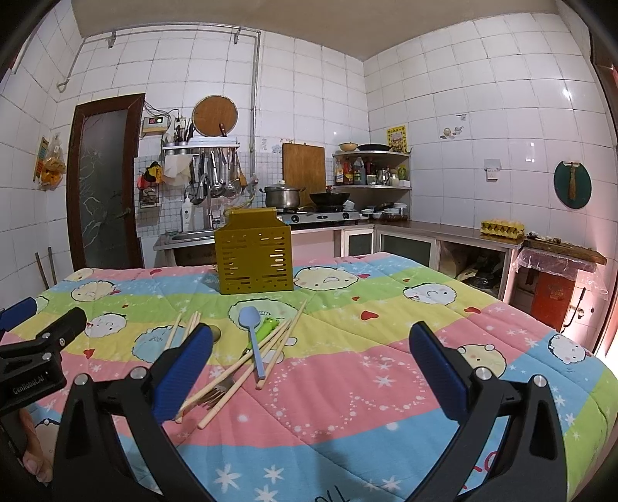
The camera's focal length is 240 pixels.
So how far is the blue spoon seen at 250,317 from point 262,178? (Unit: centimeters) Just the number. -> 167.9
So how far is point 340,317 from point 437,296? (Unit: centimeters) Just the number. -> 17.7
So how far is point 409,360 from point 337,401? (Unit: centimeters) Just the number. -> 10.0
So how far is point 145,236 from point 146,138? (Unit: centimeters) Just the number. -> 74.2
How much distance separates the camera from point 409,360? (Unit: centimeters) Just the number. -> 23.3
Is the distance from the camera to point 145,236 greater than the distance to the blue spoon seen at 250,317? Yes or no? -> Yes.
